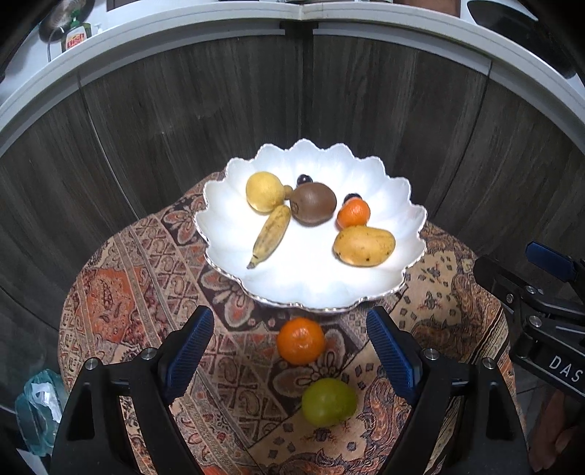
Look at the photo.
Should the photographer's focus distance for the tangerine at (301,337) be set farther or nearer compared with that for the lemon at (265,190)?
nearer
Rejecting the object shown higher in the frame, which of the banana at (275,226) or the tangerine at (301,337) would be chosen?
the tangerine
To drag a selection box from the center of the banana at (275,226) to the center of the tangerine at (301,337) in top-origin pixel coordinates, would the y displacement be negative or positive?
positive
